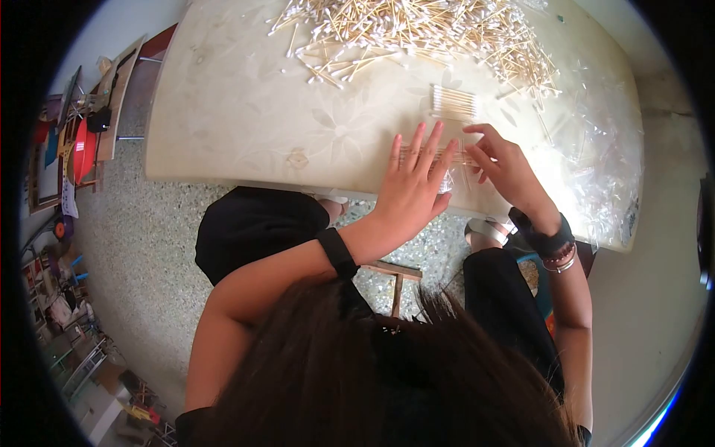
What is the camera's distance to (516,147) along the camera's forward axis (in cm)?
22.1

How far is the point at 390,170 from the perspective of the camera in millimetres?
279

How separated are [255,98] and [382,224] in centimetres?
27.4

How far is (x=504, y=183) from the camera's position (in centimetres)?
23.3

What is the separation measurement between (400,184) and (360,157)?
73mm

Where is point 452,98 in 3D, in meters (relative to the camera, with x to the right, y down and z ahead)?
(0.122, -0.191, 0.270)

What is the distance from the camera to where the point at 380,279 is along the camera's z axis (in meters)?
0.799

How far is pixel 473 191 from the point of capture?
0.303 metres

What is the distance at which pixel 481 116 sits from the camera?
27.4cm

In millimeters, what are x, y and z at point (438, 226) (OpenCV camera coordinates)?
(238, -19, 739)

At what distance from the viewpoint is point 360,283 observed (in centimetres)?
79.7

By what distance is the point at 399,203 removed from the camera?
0.257 meters

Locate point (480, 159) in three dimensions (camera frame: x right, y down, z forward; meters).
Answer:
(0.142, -0.091, 0.250)

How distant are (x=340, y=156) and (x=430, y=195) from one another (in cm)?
13.1

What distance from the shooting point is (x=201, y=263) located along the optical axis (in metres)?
0.239

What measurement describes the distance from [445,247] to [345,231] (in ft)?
1.940
